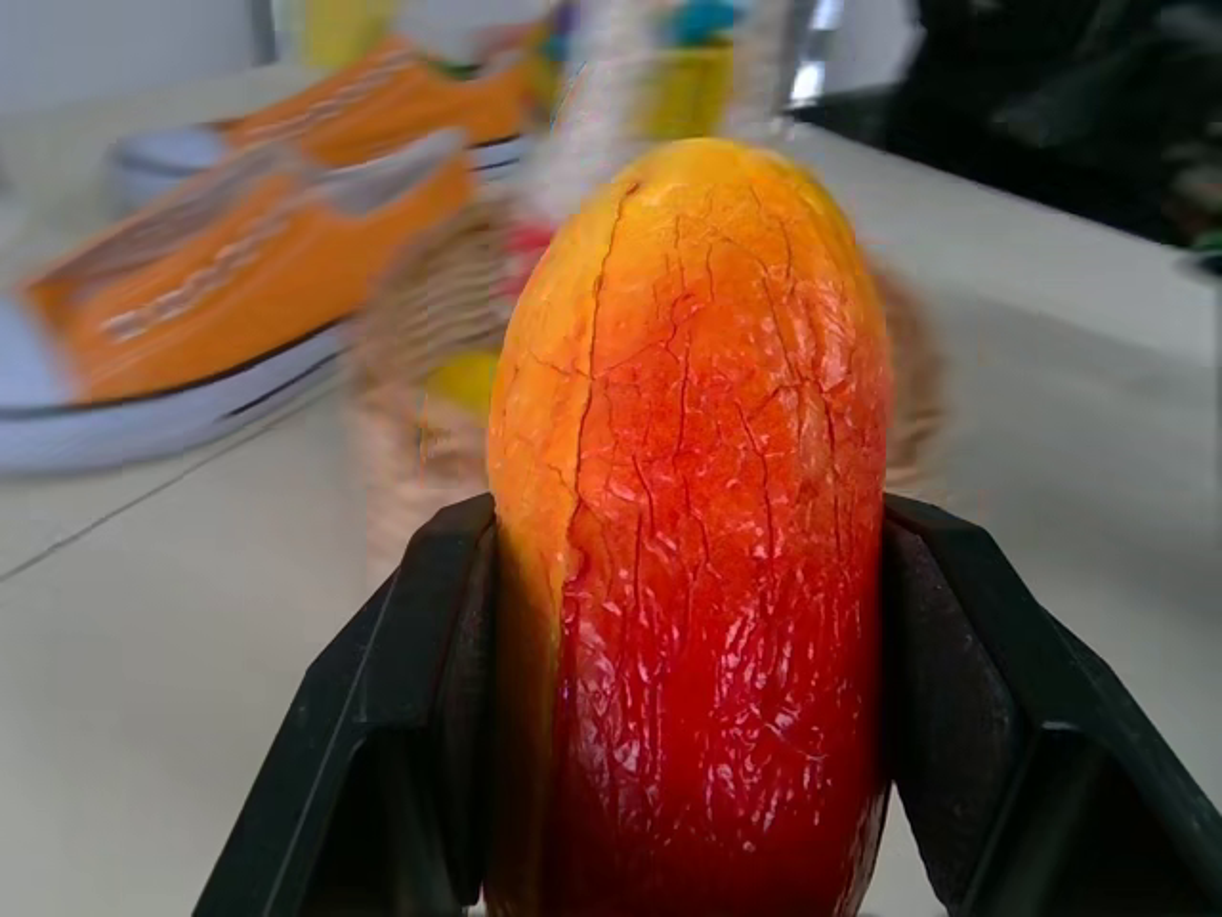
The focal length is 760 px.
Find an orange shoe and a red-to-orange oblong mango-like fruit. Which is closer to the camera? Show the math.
Orange shoe: pixel (149, 344), depth ~ 28.5 cm
Red-to-orange oblong mango-like fruit: pixel (694, 392), depth ~ 7.5 cm
Depths: 7.5 < 28.5
Closer to the camera: red-to-orange oblong mango-like fruit
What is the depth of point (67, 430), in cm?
27.5
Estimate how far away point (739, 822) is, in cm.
6.6
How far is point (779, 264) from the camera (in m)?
0.082
